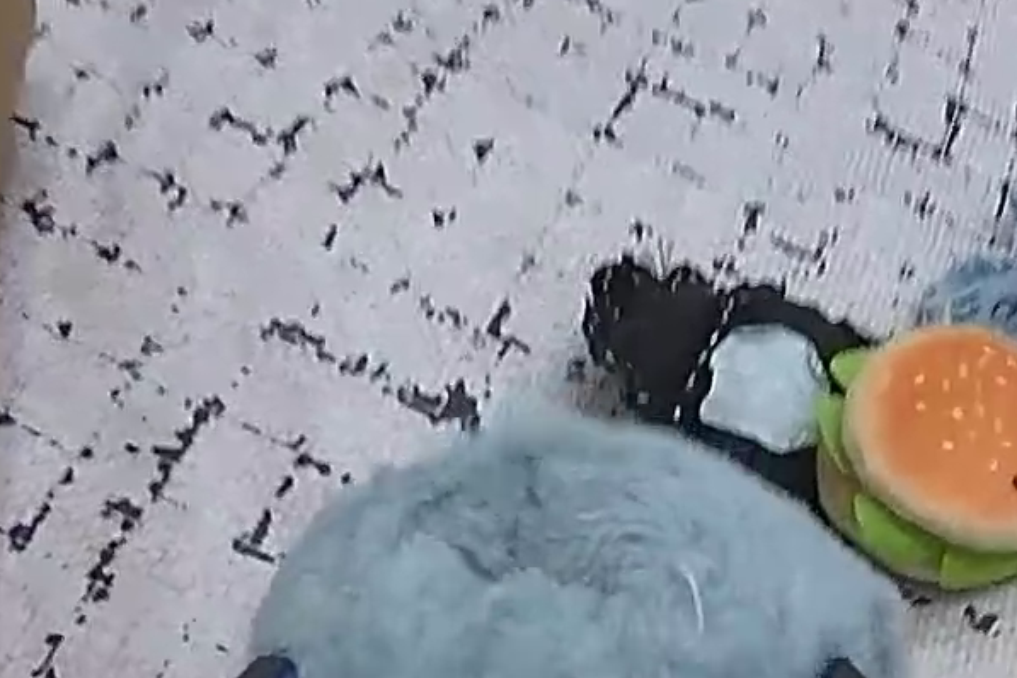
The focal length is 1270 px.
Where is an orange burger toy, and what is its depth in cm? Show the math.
Pixel: (954, 448)
Edges: (957, 324), (957, 588)
Span in the image = 588 - 324 = 264 px
True span ≈ 5.1 cm
Distance from the camera = focal length * true span / span in the image = 1270 * 5.1 / 264 = 24.5 cm
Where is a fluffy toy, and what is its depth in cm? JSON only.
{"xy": [556, 641], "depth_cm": 15.0}
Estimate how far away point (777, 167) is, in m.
0.30
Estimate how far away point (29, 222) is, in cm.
26.3
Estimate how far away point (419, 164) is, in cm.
28.3
